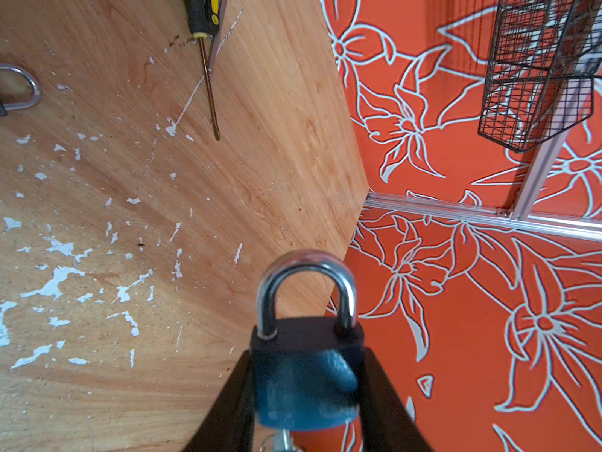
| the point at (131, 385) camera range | 0.272 metres |
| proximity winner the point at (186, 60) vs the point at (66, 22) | the point at (66, 22) |
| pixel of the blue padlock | (304, 376) |
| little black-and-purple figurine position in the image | no little black-and-purple figurine in this image |
